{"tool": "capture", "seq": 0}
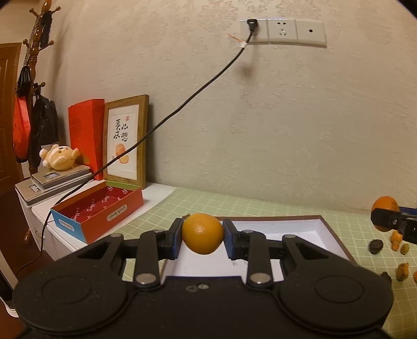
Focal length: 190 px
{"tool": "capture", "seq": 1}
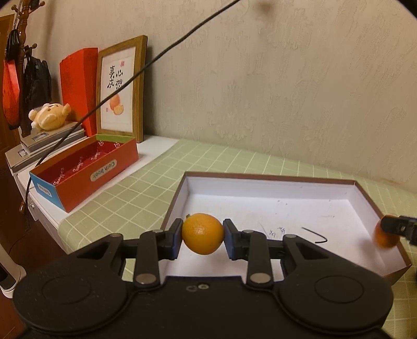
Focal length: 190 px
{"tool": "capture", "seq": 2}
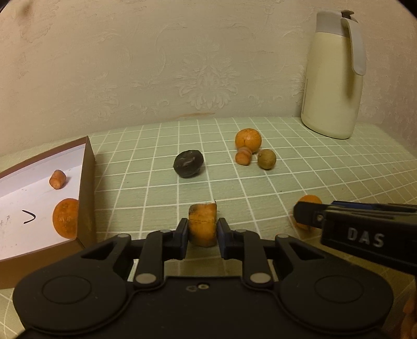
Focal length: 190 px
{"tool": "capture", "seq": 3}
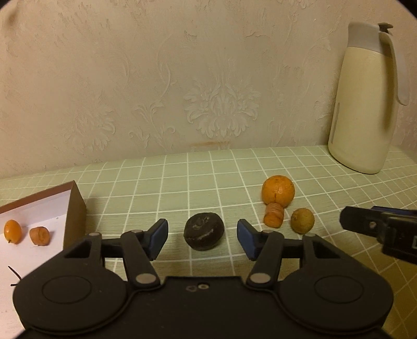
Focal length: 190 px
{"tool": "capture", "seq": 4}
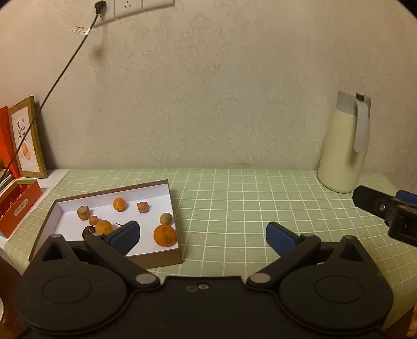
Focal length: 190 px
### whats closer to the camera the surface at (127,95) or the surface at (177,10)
surface at (177,10)

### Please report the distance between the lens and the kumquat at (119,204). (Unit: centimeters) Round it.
42

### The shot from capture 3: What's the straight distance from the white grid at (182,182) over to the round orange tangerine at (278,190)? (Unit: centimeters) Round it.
13

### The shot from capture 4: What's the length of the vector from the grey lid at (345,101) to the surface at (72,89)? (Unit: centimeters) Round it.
80

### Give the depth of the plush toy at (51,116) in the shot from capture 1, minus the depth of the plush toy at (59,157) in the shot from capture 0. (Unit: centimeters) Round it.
-13

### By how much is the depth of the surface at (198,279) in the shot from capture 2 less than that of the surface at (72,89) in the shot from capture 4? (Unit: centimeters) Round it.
43

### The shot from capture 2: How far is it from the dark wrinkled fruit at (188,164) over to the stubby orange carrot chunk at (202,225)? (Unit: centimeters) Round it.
10

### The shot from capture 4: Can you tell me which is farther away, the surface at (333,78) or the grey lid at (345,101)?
surface at (333,78)

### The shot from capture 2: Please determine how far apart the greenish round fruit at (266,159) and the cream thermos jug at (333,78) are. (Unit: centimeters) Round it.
23

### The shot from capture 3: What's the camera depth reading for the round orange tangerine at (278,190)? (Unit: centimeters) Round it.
20

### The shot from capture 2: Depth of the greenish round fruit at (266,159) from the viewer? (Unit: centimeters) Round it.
24

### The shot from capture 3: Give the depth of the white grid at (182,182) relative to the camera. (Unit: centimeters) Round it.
27

